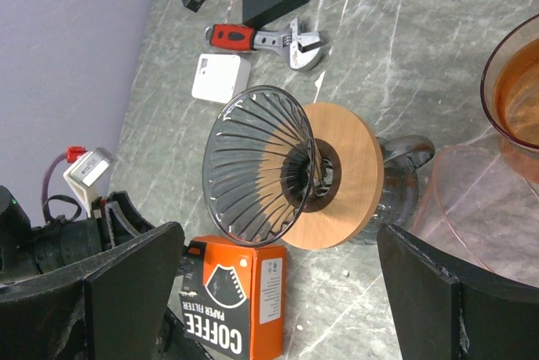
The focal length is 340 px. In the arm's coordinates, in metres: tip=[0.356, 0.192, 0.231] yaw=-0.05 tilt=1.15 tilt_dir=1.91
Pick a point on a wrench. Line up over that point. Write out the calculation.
Wrench: at (295, 45)
Where the gripper would land: (438, 231)
Gap right in the image ≈ -0.153 m
Gap up in the image ≈ 0.230 m
Image right, in the arm's axes = (cos(yaw), sin(yaw)) = (cos(-0.05), sin(-0.05)) = (0.999, -0.050)
Image up, in the arm's axes = (-sin(yaw), cos(yaw)) = (0.050, 0.999)
Move = gap right × image right + gap up × image up = -0.153 × (0.999, -0.050) + 0.230 × (0.050, 0.999) = (-0.141, 0.237) m
Goal = tip + move = (0.356, 0.192) + (-0.141, 0.237) = (0.215, 0.429) m
Length of the move = √((-0.141)² + 0.237²) = 0.276 m
Lined up to begin with (within 0.02 m)? 0.276 ≥ 0.02, so no
